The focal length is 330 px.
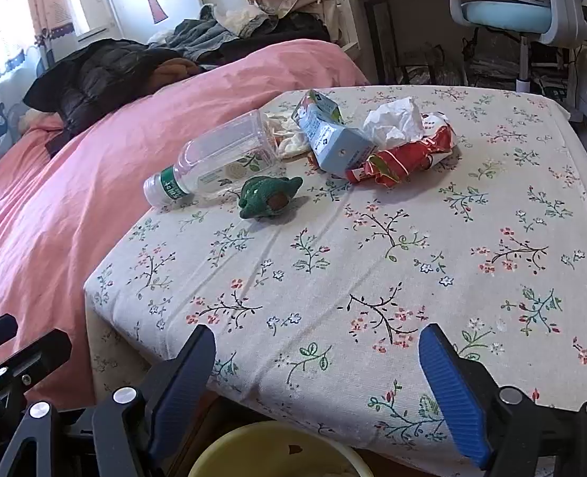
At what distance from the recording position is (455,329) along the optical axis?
0.562 feet

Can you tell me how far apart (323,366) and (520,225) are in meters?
0.186

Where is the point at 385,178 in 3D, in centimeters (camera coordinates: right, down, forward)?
(7.8, -5.1, 26.7)

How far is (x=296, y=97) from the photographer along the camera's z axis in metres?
0.549

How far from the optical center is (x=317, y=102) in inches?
13.46

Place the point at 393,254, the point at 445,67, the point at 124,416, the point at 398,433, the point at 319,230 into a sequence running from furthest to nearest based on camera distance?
the point at 445,67 → the point at 319,230 → the point at 393,254 → the point at 398,433 → the point at 124,416

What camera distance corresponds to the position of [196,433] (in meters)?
0.491

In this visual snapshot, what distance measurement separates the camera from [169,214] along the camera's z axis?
36.0 cm

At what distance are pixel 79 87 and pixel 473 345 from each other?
1269 mm

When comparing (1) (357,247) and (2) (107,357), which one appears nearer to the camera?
(1) (357,247)

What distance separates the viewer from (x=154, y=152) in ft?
1.473

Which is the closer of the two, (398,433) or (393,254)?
(398,433)

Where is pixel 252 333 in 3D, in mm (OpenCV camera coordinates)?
(-28, 63, 210)

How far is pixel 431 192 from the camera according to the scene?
0.899 feet

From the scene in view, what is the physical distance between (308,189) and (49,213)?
37.7 cm

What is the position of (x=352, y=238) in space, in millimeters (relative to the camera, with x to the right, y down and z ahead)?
(47, 0, 256)

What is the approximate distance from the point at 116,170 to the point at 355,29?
1.012 meters

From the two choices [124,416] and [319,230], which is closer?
[124,416]

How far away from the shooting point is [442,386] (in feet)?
0.287

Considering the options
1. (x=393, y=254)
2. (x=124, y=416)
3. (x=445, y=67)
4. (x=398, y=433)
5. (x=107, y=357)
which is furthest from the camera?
(x=445, y=67)

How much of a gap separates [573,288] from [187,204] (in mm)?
381

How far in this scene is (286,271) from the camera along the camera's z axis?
24.8 cm

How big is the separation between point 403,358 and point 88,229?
379 millimetres
